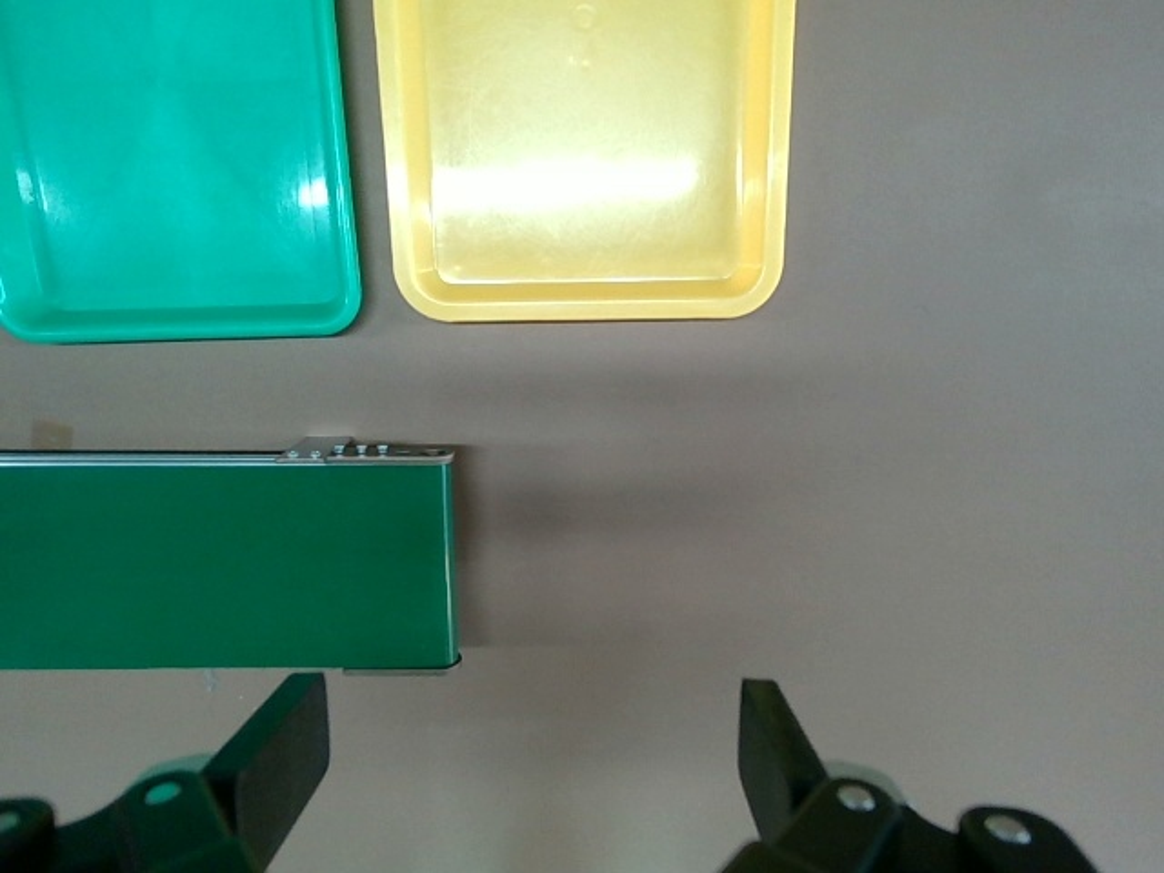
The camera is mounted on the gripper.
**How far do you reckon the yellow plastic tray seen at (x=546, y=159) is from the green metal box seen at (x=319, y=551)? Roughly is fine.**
31 cm

